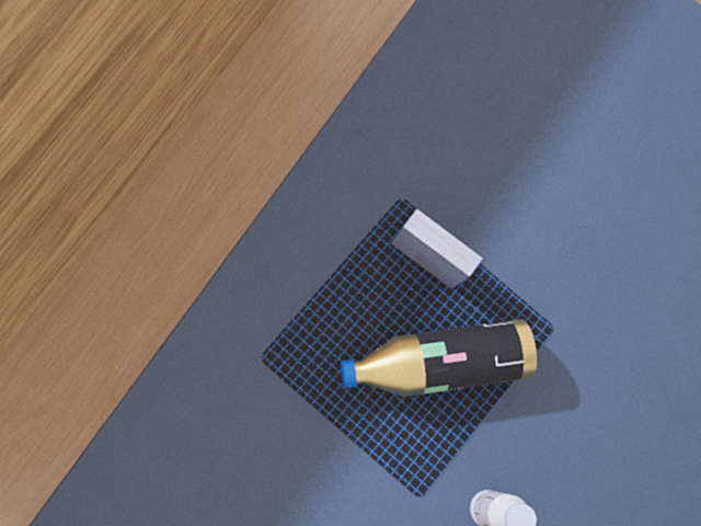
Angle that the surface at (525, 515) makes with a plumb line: 90 degrees
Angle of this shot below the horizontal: 77 degrees
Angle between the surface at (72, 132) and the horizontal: 90 degrees
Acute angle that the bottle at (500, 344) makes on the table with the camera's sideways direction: 8 degrees
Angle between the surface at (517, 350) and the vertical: 86 degrees
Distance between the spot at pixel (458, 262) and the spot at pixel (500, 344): 10 cm
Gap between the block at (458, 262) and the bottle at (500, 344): 5 cm
